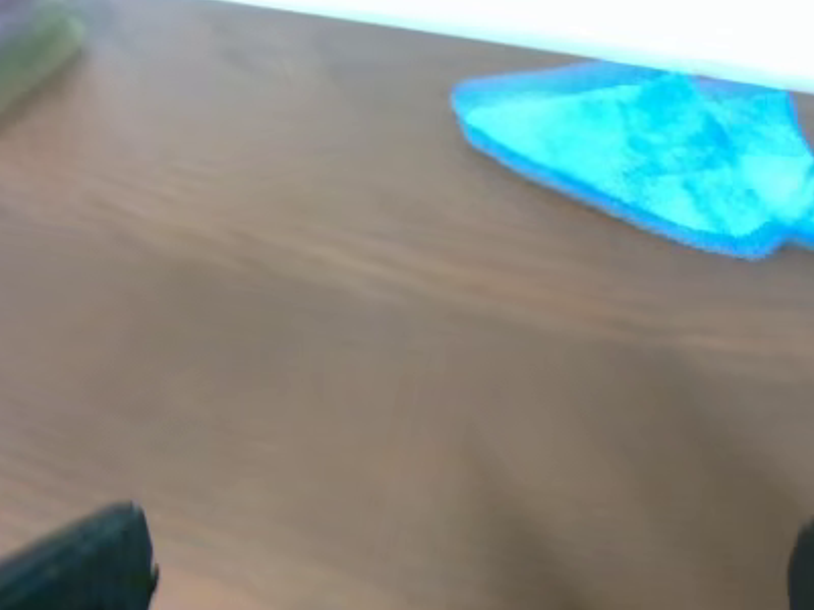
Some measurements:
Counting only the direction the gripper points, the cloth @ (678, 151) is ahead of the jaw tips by 38cm.
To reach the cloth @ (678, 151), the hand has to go right.
